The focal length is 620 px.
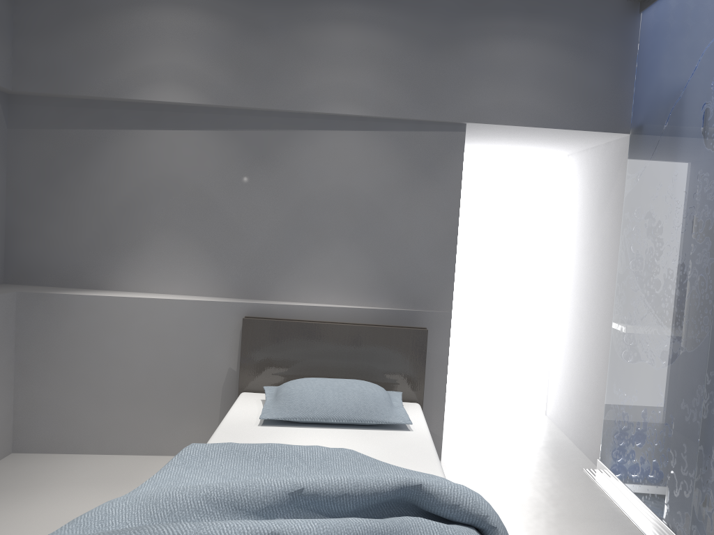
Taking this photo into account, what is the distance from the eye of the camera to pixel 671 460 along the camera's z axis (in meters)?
2.88

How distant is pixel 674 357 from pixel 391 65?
212 cm

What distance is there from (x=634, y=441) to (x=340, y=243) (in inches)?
75.4

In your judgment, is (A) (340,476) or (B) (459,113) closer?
(A) (340,476)

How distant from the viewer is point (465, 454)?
3.84 metres

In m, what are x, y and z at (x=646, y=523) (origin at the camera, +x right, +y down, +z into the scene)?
(1.43, 1.26, 3.05)

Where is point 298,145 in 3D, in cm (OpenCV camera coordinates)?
(-34, -70, 357)

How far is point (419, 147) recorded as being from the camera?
358 centimetres

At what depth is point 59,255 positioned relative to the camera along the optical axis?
11.9 ft

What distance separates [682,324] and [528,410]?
2.21 meters

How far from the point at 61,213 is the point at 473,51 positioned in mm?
2552

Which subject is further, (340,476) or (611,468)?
(611,468)

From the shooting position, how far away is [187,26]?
136 inches

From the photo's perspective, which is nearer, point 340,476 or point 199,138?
point 340,476

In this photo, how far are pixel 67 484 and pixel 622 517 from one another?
109 inches

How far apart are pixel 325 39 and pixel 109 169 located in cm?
145

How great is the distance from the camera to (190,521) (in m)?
1.82

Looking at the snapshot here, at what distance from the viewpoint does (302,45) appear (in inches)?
137

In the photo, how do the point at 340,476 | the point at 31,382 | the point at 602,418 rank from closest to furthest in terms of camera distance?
1. the point at 340,476
2. the point at 31,382
3. the point at 602,418

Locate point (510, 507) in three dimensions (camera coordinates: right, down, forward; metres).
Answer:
(0.78, 1.22, 3.13)

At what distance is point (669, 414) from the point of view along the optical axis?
292 centimetres

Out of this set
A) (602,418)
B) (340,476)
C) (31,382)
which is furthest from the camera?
(602,418)

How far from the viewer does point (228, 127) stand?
3.57 m
